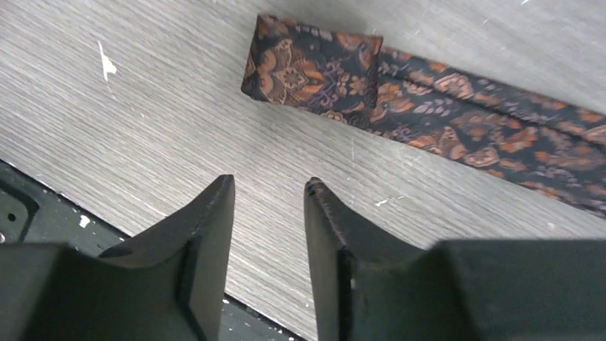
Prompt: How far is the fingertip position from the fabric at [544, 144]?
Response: Distance is 161 mm.

